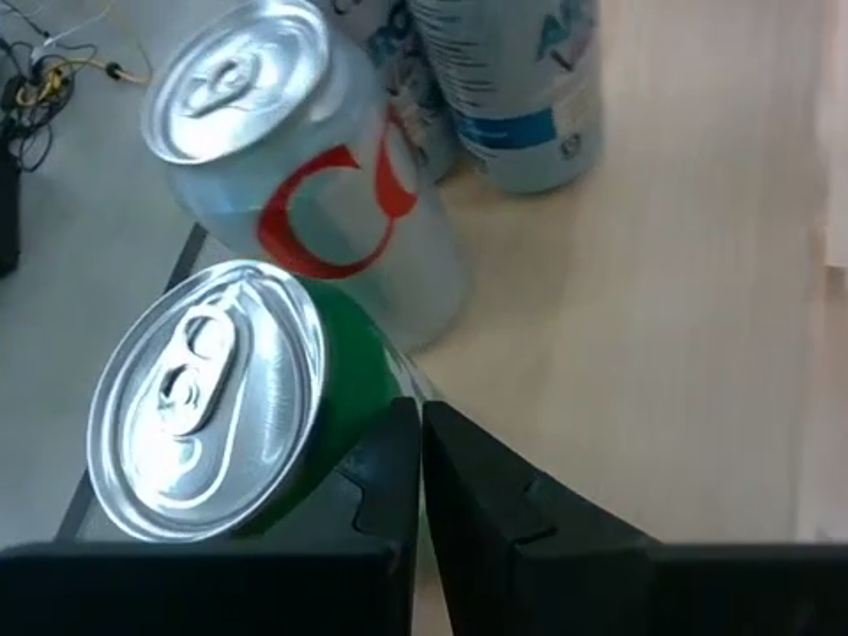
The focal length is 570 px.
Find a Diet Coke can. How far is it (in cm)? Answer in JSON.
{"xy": [274, 131], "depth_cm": 12.9}
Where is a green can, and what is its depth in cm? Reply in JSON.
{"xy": [253, 371], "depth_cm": 11.1}
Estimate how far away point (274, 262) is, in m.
0.157
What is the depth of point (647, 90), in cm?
23.5
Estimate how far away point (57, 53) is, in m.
2.470
